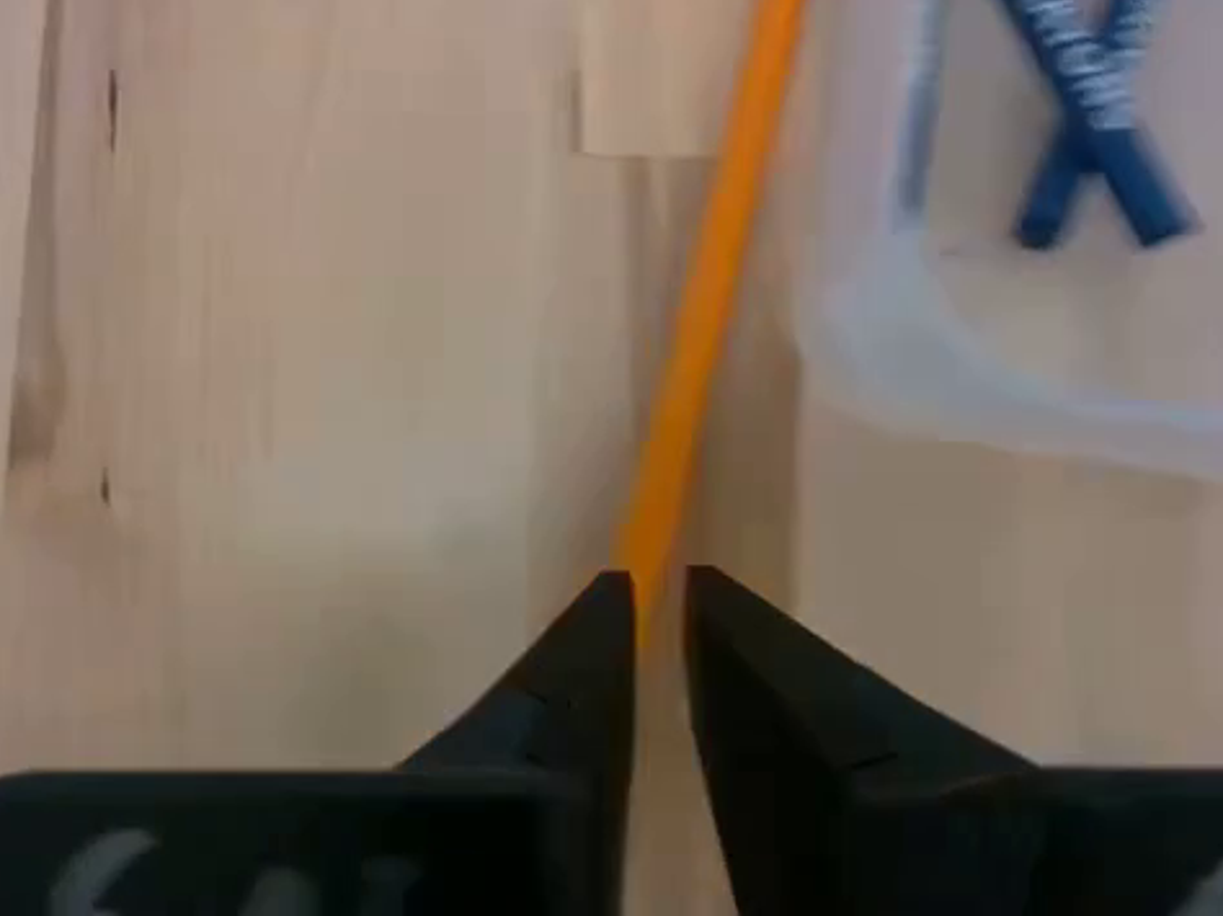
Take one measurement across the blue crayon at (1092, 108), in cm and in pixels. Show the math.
Real size ≈ 1.1 cm
Opposite edges: (1067, 122), (1128, 90)
Apparent size = sqrt((1128 - 1067)^2 + (122 - 90)^2) = 69 px
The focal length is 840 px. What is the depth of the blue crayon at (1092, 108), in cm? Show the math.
Depth = focal length * real size / apparent size = 840 * 1.1 / 69 = 13.4 cm
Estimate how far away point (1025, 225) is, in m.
0.137
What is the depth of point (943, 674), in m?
0.134
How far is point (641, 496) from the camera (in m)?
0.134
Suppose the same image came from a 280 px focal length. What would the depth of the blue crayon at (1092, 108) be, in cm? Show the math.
Depth = focal length * real size / apparent size = 280 * 1.1 / 69 = 4.5 cm
